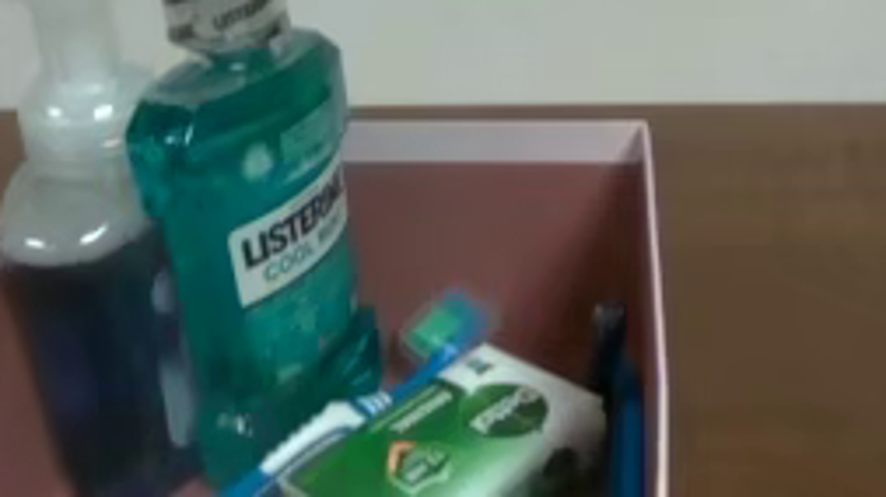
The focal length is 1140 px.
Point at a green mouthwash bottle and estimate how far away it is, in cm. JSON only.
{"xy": [243, 113], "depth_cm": 30.2}
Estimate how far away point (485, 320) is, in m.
0.408
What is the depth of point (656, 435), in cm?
23.4
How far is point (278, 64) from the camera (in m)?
0.310
